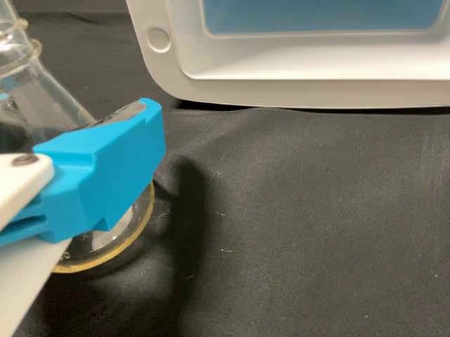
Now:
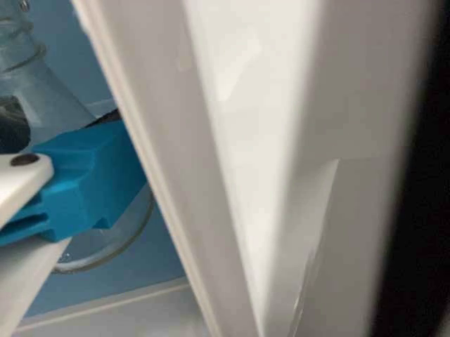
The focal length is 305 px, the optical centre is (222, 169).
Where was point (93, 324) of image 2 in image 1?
[343, 40]
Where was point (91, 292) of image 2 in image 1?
[336, 28]
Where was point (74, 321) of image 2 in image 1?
[327, 37]
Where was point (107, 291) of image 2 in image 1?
[349, 29]
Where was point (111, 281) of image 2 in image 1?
[350, 25]
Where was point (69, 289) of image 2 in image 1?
[318, 25]
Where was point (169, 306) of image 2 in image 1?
[400, 39]
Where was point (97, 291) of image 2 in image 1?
[340, 28]
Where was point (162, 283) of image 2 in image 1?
[392, 30]
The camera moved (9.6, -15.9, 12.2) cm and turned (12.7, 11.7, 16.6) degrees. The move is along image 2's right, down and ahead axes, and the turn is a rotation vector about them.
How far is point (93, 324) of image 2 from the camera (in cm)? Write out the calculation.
Same point in image 1: (343, 40)
Lens distortion: small
With the camera's turn undone = (343, 40) rotated by (-12.7, -11.7, -16.6) degrees = (243, 100)
Parallax in y = 100 - 324 = -224 px
Pixels from centre = 100 - 169 = -69 px
Depth = (focal length * move down - pixels from centre * move ahead) / parallax = (305 * (-15.9) - (-69) * 12.2) / (-224) = (-4849.5 - (-841.8)) / (-224) = -4007.7 / (-224) = 17.9 cm
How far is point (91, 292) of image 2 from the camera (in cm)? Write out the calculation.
Same point in image 1: (336, 28)
Lens distortion: small
With the camera's turn undone = (336, 28) rotated by (-12.7, -11.7, -16.6) degrees = (234, 92)
Parallax in y = 92 - 292 = -200 px
Pixels from centre = 92 - 169 = -77 px
Depth = (focal length * move down - pixels from centre * move ahead) / parallax = (305 * (-15.9) - (-77) * 12.2) / (-200) = (-4849.5 - (-939.4)) / (-200) = -3910.1 / (-200) = 19.6 cm
